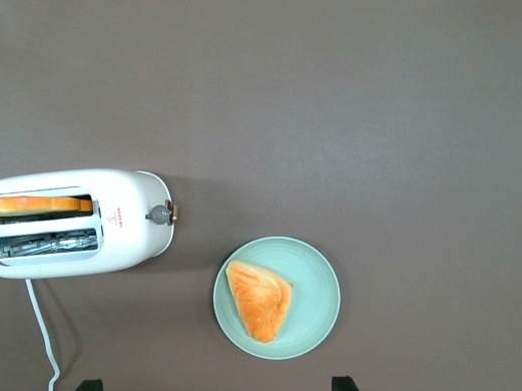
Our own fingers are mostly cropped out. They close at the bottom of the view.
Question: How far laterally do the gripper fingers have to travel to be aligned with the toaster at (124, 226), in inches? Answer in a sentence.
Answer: In the left-right direction, the toaster at (124, 226) is displaced from the claw by 5.4 in to the left.

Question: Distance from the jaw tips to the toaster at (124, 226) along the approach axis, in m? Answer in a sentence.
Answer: Along where the gripper points, the separation between its tips and the toaster at (124, 226) is 0.314 m.

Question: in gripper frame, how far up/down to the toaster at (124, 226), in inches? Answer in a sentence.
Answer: For the arm to point straight at the toaster at (124, 226), its up/down shift in gripper coordinates is 1.3 in up.

